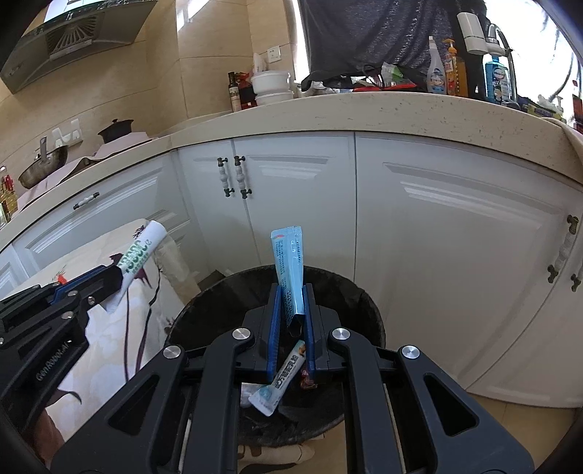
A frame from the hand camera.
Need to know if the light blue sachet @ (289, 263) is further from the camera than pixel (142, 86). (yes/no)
no
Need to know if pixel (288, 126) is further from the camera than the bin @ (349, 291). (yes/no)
yes
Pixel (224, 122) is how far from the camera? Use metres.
0.487
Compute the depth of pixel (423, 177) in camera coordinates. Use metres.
0.295
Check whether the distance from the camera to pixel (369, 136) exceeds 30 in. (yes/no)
no
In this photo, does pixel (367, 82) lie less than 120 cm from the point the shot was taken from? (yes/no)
yes
